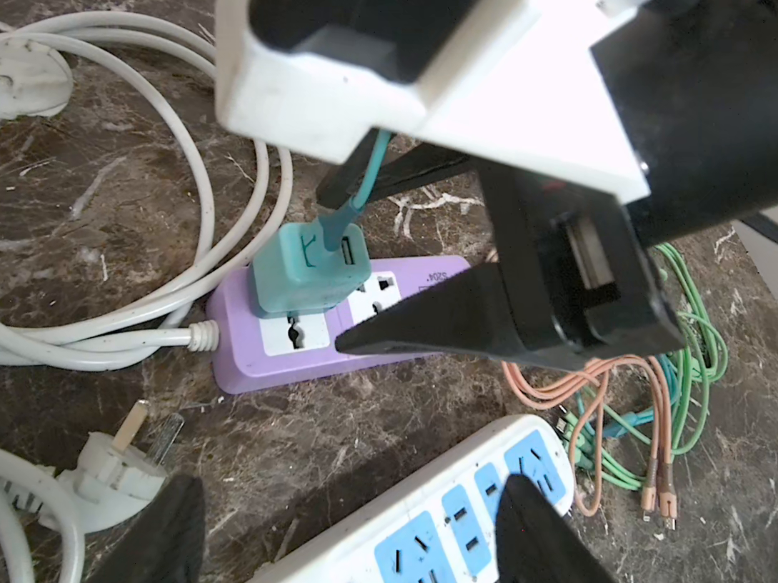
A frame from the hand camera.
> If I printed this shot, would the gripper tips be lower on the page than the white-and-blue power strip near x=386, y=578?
No.
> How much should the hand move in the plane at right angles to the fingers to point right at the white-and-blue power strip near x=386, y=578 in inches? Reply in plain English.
It needs 0.7 inches right and 4.9 inches down.
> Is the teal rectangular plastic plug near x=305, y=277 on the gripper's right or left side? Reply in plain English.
Looks like left.
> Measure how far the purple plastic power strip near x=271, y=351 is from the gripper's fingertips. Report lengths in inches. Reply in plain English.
Estimated at 4.9 inches.
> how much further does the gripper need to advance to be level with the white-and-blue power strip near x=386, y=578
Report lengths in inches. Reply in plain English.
2.2 inches or so.
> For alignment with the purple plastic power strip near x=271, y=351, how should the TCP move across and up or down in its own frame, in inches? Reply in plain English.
The gripper should go 1.3 inches left and 2.2 inches down.
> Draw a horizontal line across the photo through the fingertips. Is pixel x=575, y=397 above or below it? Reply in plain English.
In the photo, pixel x=575, y=397 is above the fingertips.
